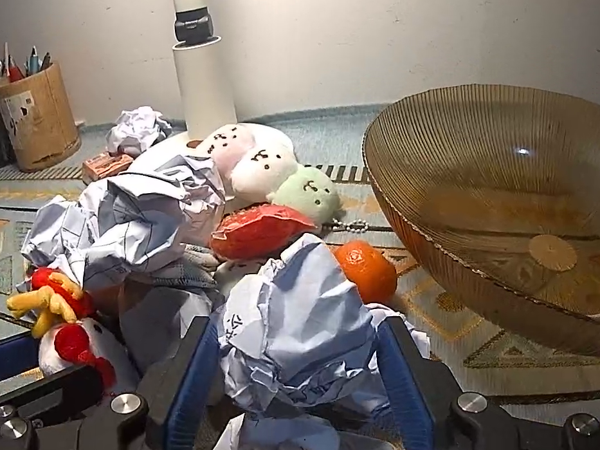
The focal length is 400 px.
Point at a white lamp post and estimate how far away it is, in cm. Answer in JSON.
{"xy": [195, 71], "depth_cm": 32.3}
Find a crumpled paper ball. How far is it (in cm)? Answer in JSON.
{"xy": [295, 335], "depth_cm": 10.5}
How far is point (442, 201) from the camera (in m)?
0.281
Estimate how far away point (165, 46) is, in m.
0.397
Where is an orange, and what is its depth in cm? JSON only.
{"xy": [364, 271], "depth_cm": 19.3}
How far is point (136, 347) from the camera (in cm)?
15.6
